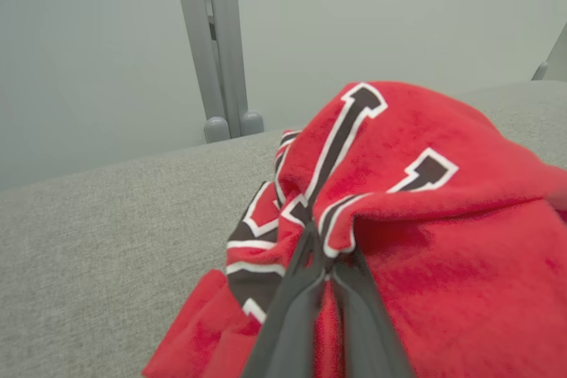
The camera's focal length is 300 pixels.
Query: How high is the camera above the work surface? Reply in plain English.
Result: The camera is 140 mm above the work surface.
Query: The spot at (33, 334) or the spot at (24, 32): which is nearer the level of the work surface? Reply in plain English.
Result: The one that's lower is the spot at (33, 334).
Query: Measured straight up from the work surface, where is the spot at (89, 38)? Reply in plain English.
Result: Measured up from the work surface, the spot at (89, 38) is at 22 mm.
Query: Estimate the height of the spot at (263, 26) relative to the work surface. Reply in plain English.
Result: The spot at (263, 26) is 18 mm above the work surface.
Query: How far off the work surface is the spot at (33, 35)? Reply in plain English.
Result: The spot at (33, 35) is 33 mm above the work surface.
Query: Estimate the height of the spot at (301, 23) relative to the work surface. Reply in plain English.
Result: Measured up from the work surface, the spot at (301, 23) is at 19 mm.
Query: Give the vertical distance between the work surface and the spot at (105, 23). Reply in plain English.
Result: Relative to the work surface, the height of the spot at (105, 23) is 38 mm.
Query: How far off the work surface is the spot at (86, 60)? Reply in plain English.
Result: The spot at (86, 60) is 0 mm above the work surface.
